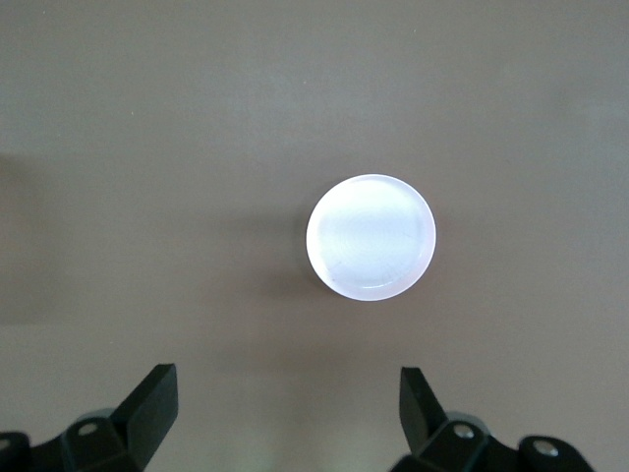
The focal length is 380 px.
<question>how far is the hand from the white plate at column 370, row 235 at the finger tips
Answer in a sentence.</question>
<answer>Right now, the white plate is 408 millimetres from the gripper tips.</answer>
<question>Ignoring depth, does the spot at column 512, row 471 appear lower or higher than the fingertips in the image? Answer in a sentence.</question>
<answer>The spot at column 512, row 471 is lower in the image.</answer>
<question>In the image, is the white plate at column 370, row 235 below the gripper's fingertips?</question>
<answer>No.</answer>
